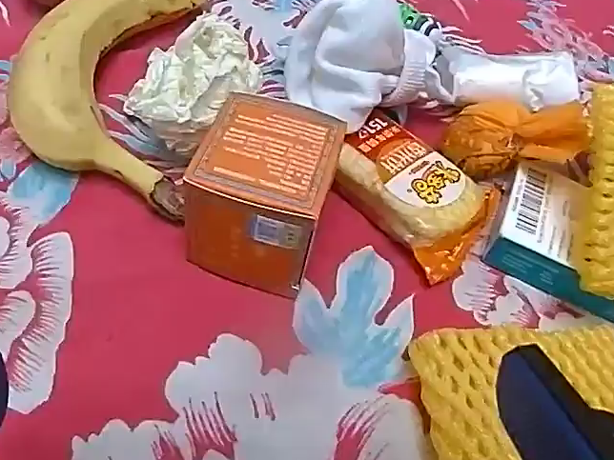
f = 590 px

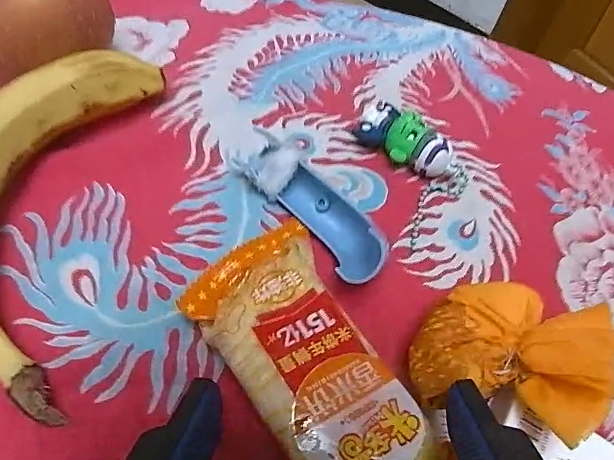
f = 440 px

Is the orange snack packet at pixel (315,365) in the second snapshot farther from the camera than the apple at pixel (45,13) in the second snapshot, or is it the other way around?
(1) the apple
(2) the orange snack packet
(1)
